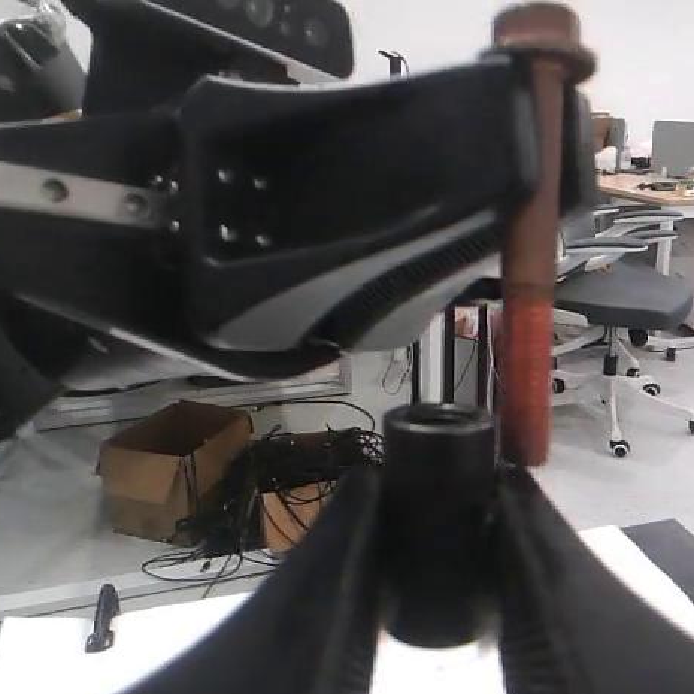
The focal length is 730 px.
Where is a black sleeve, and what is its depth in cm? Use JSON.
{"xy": [439, 448], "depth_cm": 10.3}
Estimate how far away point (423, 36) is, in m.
3.727
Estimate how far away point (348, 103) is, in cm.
13.1
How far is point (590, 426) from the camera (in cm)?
275.8
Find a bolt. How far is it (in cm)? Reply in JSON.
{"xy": [529, 342], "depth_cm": 11.4}
